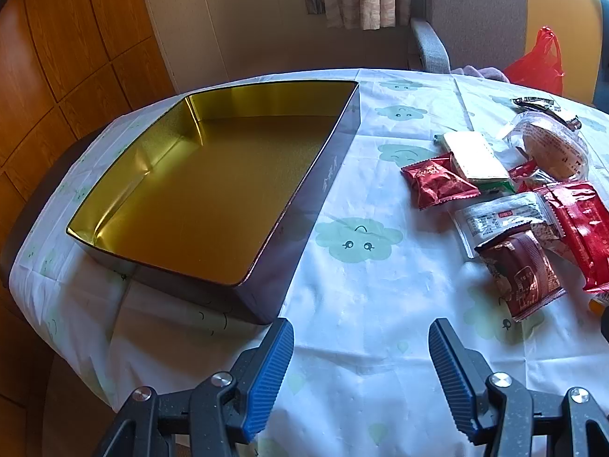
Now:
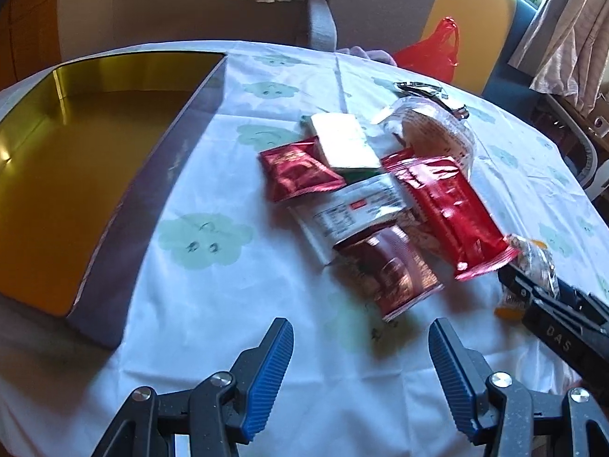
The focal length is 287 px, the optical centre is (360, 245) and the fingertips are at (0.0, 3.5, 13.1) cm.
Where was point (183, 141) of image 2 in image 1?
[333, 157]
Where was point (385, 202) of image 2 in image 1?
[528, 214]
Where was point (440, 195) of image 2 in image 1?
[577, 215]
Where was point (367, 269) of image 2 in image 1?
[503, 271]
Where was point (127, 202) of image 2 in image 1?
[290, 206]
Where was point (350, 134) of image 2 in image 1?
[479, 149]
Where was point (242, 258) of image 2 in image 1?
[393, 255]
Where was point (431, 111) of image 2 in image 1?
[547, 123]
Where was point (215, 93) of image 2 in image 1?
[352, 116]
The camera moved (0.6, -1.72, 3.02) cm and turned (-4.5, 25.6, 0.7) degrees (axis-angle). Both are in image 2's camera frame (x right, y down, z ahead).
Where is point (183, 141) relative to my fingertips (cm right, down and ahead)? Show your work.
In image 1: (333, 157)
Lens distortion: too large to triangulate
Depth ~ 17.5 cm
Right of the camera ~ -13.3 cm
Down from the camera ~ -7.9 cm
From the fingertips = (right, down, depth) - fingertips = (-13.3, -7.9, 17.5) - (0.0, 3.5, 13.1) = (-13.3, -11.4, 4.4) cm
Would closing now pinch that exact spot? no
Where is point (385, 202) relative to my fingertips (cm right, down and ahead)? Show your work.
In image 1: (528, 214)
Lens distortion: too large to triangulate
Depth ~ 20.9 cm
Right of the camera = (x - centre x) * depth / focal length = (385 - 360) * 20.9 / 287 = 1.8 cm
Down from the camera = (y - centre y) * depth / focal length = (202 - 245) * 20.9 / 287 = -3.1 cm
From the fingertips = (right, down, depth) - fingertips = (1.8, -3.1, 20.9) - (0.0, 3.5, 13.1) = (1.8, -6.6, 7.8) cm
Would closing now pinch that exact spot? no
